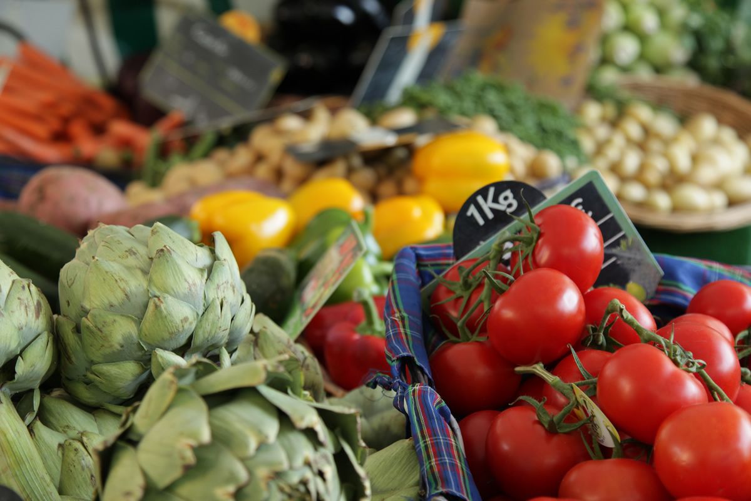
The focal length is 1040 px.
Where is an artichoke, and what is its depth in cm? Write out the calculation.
Pixel: (145, 309)
Opposite edges: (61, 351), (236, 263)
Size in the image = √((236 − 61)² + (351 − 263)²) = 196 px
Physical size ≈ 12.8 cm
Distance = focal length × physical size ÷ size in the image = 1040 × 12.8 ÷ 196 = 67.9 cm
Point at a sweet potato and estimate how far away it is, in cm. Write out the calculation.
Pixel: (183, 202)
Opposite edges: (89, 225), (270, 183)
Size in the image = √((270 − 89)² + (225 − 183)²) = 186 px
Physical size ≈ 19.2 cm
Distance = focal length × physical size ÷ size in the image = 1040 × 19.2 ÷ 186 = 107.4 cm
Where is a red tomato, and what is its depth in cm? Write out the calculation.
Pixel: (644, 390)
Opposite edges: (597, 389), (706, 392)
Size in the image = √((706 − 597)² + (392 − 389)²) = 109 px
Physical size ≈ 6.7 cm
Distance = focal length × physical size ÷ size in the image = 1040 × 6.7 ÷ 109 = 63.9 cm
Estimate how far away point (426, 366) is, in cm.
70.9
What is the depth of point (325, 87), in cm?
149.2
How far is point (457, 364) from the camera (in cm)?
70.7
